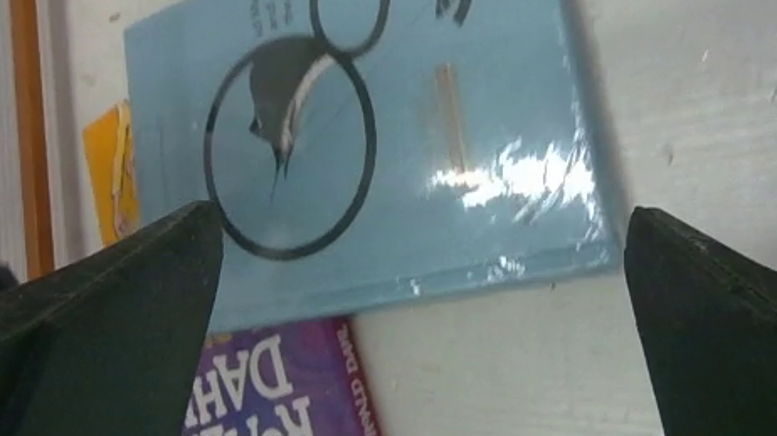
Prompt: Assuming the fingertips can cover 10 cm in a straight line, is the Roald Dahl book seen at [281, 423] too far for them to reach? (Y/N)
Response: Y

Prompt: Would a 5 cm advance of the gripper leave its fingertips short of the spot where they're even with the light-blue book seen at [360, 98]? (Y/N)
Response: Y

Prompt: Hey, is the black circle drawing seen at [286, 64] off to the right of your fingertips? (Y/N)
Response: N

Prompt: Tell me: which way should the gripper move sideways to line up with the light-blue book seen at [360, 98], left or right?
Response: Left

Prompt: In this photo, which way must the Roald Dahl book seen at [281, 423] travel vertically to reach the light-blue book seen at [360, 98]: up or down?
Response: Up

Prompt: Which vertical direction in the image is the Roald Dahl book seen at [281, 423] from the black circle drawing? Answer up or down.
Response: Down

